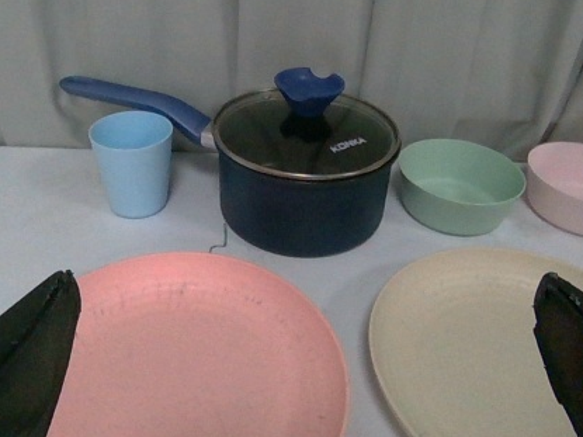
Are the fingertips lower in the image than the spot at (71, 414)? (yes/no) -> No
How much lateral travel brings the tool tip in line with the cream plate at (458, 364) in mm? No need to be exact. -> Right 144 millimeters
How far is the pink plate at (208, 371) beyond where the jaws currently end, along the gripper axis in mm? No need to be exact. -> ~187 millimeters
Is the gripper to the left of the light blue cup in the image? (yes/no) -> No
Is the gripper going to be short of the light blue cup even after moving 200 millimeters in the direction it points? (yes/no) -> Yes
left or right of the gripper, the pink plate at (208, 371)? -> Left
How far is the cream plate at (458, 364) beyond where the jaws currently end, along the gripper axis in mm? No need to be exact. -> ~192 millimeters
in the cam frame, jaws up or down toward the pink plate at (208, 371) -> Down
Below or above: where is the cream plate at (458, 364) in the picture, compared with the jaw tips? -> Below
